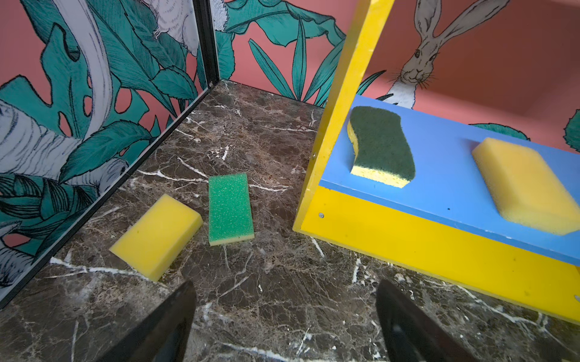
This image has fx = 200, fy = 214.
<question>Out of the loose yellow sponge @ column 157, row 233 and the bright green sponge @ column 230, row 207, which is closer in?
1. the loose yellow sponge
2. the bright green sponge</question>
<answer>1</answer>
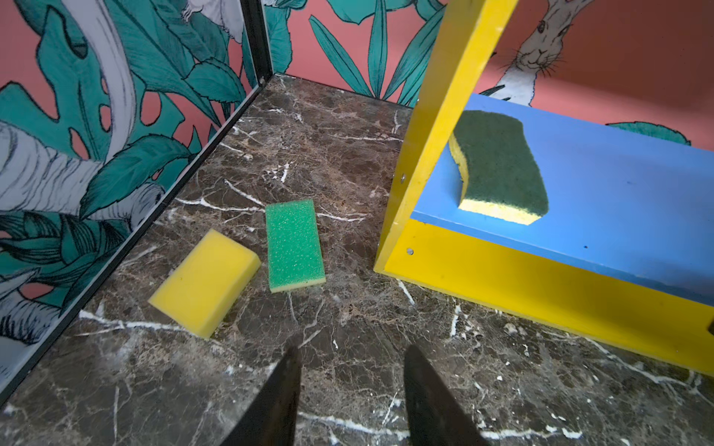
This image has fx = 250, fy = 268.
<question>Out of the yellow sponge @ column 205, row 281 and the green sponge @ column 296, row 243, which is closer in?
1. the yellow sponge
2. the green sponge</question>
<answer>1</answer>
